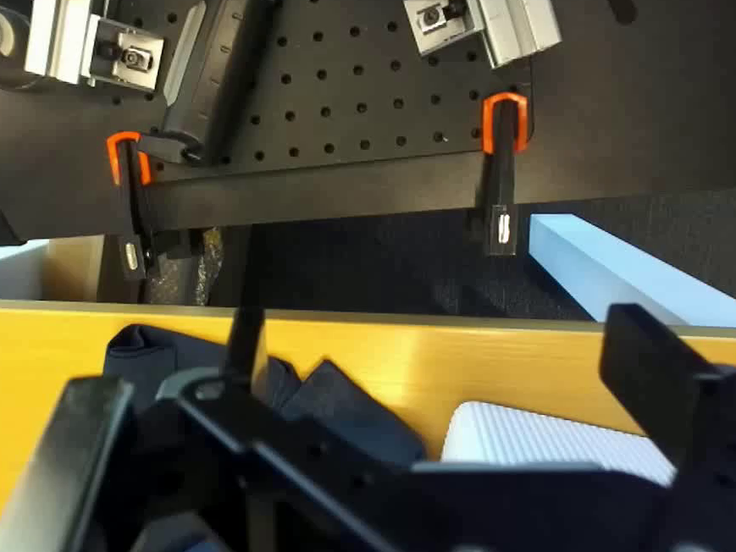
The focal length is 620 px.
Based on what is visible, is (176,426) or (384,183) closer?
(176,426)

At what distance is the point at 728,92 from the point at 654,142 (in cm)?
5.3

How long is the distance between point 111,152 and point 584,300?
2.037ft

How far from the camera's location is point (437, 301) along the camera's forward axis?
1220 mm

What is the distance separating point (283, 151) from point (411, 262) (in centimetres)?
78.9

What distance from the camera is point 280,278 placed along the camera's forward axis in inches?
48.41

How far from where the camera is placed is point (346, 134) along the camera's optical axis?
432mm

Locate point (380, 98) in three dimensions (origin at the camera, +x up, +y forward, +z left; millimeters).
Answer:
(122, 426, -8)

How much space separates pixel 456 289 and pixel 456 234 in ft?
0.35

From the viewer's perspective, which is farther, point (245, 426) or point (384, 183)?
point (384, 183)

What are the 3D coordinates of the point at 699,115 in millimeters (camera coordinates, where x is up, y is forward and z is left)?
(105, 420, -216)

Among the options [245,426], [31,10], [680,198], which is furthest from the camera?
[680,198]

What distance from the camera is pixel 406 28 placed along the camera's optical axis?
1.365ft

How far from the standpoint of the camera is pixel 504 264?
1196 millimetres

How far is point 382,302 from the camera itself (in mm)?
1228

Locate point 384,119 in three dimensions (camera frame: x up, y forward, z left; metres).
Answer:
(0.108, 0.429, -0.011)

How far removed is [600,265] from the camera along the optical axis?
764 millimetres

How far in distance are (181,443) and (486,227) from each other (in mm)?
343

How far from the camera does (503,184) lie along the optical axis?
1.346 feet

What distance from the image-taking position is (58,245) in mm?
796

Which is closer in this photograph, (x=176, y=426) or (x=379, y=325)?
(x=176, y=426)

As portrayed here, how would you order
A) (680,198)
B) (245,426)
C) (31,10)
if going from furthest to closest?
(680,198) → (31,10) → (245,426)

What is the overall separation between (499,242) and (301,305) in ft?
2.82
